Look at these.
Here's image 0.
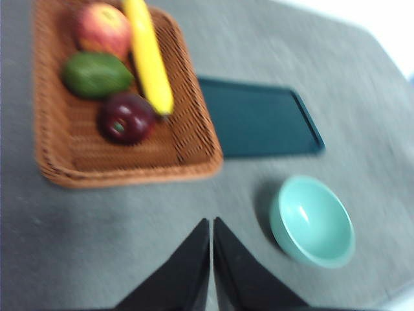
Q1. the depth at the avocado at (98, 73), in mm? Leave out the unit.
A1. 344

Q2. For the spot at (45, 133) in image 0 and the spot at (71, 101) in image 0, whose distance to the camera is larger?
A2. spot at (71, 101) in image 0

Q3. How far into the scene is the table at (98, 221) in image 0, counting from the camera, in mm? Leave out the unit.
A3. 317

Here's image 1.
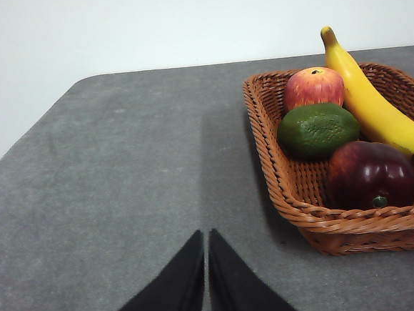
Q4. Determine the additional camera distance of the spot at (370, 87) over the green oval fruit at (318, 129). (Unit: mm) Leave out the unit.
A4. 61

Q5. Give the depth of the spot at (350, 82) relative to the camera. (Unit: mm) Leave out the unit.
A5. 382

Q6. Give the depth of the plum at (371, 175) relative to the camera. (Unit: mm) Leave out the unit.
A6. 246

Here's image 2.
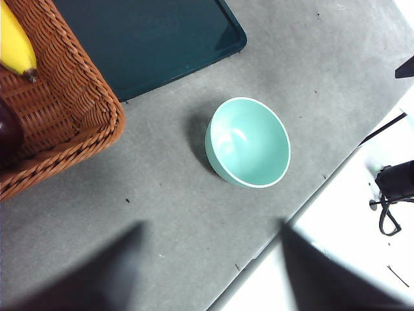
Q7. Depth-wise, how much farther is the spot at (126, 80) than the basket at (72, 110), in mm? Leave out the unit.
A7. 51

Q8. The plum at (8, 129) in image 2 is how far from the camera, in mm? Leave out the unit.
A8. 250

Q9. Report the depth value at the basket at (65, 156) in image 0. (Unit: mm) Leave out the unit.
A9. 311

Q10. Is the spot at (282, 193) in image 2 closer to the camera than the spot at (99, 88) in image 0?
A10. nope

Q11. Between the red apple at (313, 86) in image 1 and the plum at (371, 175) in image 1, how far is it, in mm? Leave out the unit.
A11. 149

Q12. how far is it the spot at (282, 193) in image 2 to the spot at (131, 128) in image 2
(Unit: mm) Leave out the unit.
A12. 235

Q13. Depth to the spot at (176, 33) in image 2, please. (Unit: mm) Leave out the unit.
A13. 430

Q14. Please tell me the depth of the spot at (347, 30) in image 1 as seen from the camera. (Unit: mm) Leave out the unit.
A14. 695

